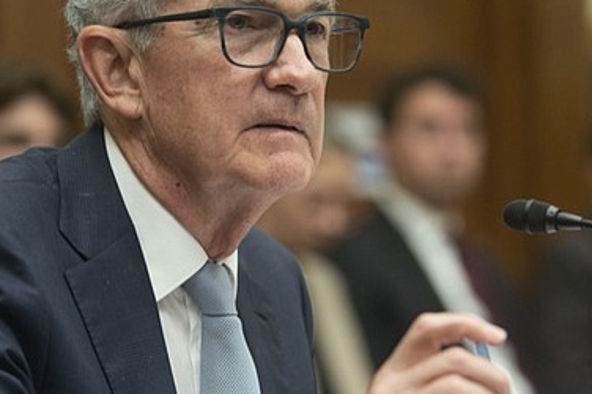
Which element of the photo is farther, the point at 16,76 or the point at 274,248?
the point at 16,76

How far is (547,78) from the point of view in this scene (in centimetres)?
1123

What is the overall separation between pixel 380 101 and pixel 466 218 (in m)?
1.84

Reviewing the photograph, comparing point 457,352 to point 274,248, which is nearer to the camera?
point 457,352

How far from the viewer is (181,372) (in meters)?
3.49

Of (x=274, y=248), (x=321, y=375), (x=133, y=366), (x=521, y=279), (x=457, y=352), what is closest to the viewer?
(x=457, y=352)

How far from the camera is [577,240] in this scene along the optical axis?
9357 millimetres

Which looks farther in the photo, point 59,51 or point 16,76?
point 59,51

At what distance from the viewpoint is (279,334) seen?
12.7ft

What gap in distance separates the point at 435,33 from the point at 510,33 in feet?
1.07

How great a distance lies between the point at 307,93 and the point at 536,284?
19.5ft

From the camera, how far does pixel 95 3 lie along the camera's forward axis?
3700 millimetres

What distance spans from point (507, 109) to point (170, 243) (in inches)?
311

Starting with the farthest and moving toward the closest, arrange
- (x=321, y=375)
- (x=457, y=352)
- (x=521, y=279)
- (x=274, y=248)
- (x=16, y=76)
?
1. (x=521, y=279)
2. (x=321, y=375)
3. (x=16, y=76)
4. (x=274, y=248)
5. (x=457, y=352)

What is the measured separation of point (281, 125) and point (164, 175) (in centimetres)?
15

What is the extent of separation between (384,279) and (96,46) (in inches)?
192

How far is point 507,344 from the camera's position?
914 cm

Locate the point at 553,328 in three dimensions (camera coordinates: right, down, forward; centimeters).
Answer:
(67, 34, 915)

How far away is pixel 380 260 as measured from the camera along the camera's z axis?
8647 mm

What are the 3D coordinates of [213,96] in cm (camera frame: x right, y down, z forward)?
(-8, -10, 355)

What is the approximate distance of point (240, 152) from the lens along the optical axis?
354 centimetres

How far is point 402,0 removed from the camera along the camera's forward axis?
11.0 m

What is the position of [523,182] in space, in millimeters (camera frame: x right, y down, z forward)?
(736, -48, 11304)
